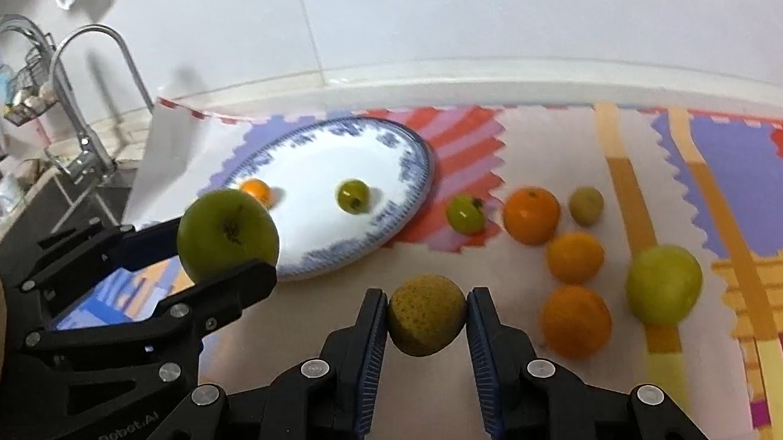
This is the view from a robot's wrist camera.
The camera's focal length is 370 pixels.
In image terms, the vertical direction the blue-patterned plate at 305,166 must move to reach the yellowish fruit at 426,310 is down.
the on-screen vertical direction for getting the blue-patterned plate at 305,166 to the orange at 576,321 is down
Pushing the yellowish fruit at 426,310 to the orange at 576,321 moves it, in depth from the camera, farther
